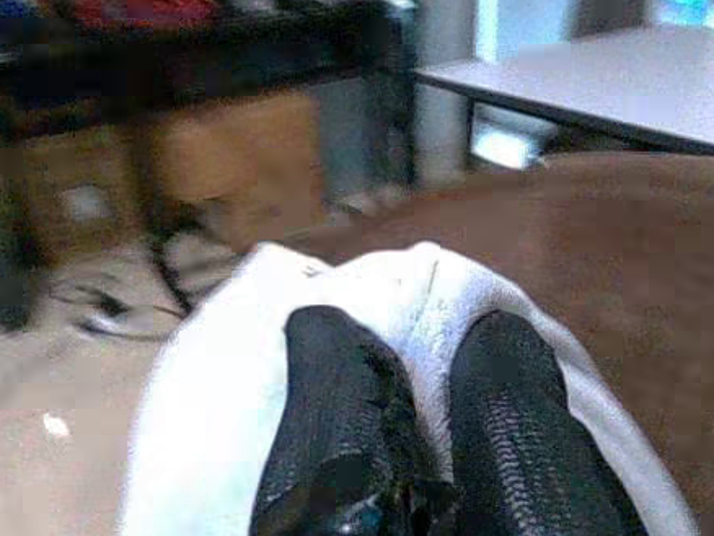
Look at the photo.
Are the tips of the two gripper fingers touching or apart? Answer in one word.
Apart
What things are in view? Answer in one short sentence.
There is a white cloth, a brown surface, a pale tabletop, brown boxes, dark cables and a black gripper.
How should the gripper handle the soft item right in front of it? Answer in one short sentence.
Pinch a raised fold gently between the two fingers and lift it slowly.
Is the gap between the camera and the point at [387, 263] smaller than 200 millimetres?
yes
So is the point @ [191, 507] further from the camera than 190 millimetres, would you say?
no
